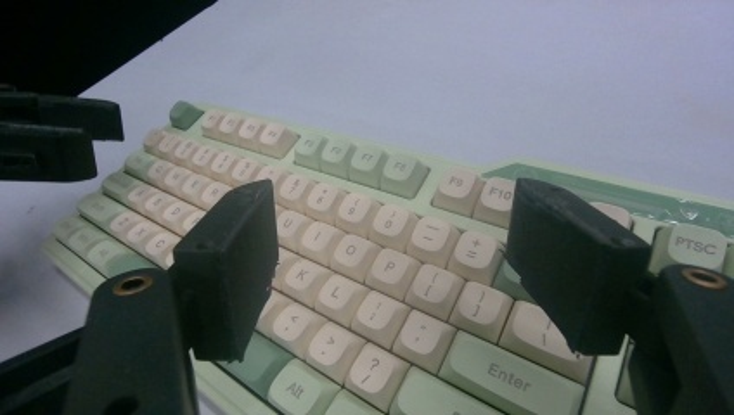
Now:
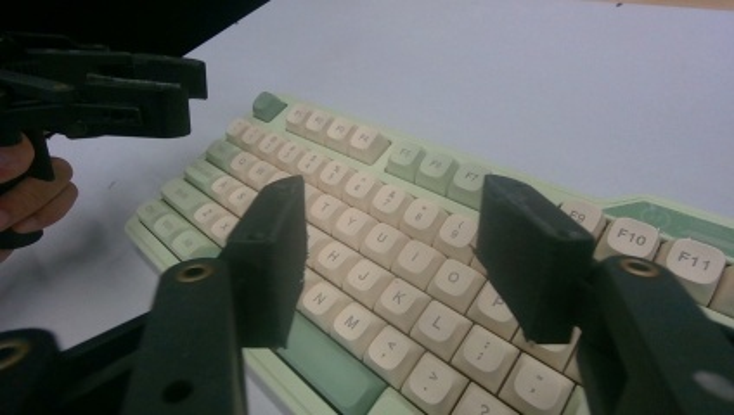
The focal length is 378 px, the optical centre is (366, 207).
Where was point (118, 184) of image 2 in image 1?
[38, 207]
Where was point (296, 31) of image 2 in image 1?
[221, 44]
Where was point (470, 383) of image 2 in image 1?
[363, 341]
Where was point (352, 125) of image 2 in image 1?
[261, 123]
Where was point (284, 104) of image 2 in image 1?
[201, 111]
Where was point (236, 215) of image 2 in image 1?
[153, 220]
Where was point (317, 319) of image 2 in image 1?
hidden
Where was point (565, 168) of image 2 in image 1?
[463, 146]
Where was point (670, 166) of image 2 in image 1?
[552, 135]
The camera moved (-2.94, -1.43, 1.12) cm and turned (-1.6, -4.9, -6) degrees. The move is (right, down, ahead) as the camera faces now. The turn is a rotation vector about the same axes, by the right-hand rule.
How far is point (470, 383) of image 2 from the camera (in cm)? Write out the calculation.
Same point in image 1: (363, 341)
Lens distortion: small
With the camera's turn undone = (363, 341) rotated by (1.6, 4.9, 6) degrees = (382, 330)
Disparity in x = 382 − 470 = -88 px
Pixels from centre = 382 − 366 = 16 px
Depth = (focal length × move right − pixels from centre × move ahead) ÷ disparity = (378 × (-2.94) − 16 × 1.12) ÷ (-88) = (-1111.32 − 17.92) ÷ (-88) = -1129.24 ÷ (-88) = 12.8 cm
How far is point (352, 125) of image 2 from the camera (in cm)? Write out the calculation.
Same point in image 1: (261, 123)
Lens distortion: small
With the camera's turn undone = (261, 123) rotated by (1.6, 4.9, 6) degrees = (304, 105)
Disparity in x = 304 − 352 = -48 px
Pixels from centre = 304 − 366 = -62 px
Depth = (focal length × move right − pixels from centre × move ahead) ÷ disparity = (378 × (-2.94) − (-62) × 1.12) ÷ (-48) = (-1111.32 − (-69.44)) ÷ (-48) = -1041.88 ÷ (-48) = 21.7 cm
